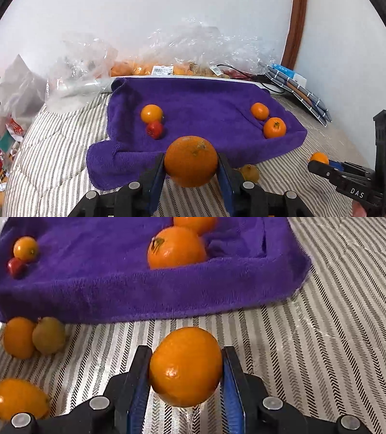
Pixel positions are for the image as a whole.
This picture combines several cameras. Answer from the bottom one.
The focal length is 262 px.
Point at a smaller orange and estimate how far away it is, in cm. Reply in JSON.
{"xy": [185, 365], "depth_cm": 9.6}
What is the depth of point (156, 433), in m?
0.123
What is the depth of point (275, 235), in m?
0.177
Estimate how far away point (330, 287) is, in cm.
17.3
